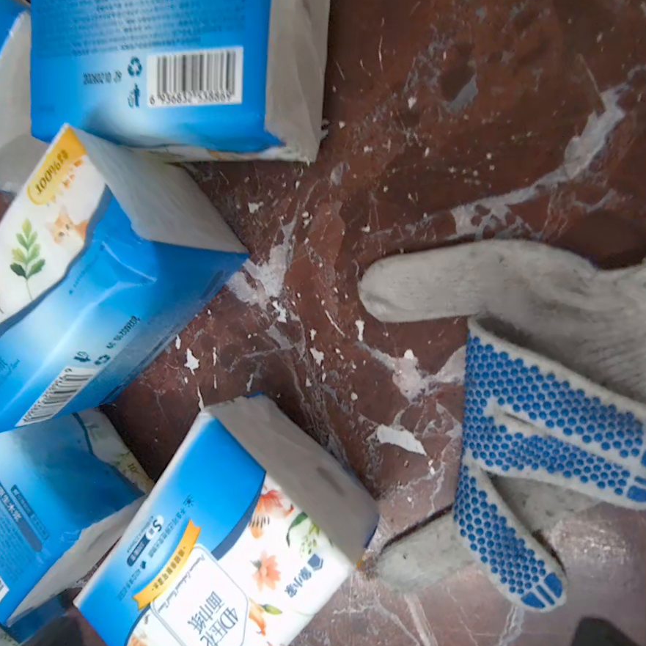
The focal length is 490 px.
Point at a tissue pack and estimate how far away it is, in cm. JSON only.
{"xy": [180, 10], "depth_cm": 20.7}
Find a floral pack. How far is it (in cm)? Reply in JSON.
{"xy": [112, 251], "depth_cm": 20.8}
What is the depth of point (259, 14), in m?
0.20
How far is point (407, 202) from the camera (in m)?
0.25
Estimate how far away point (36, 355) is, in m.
0.23
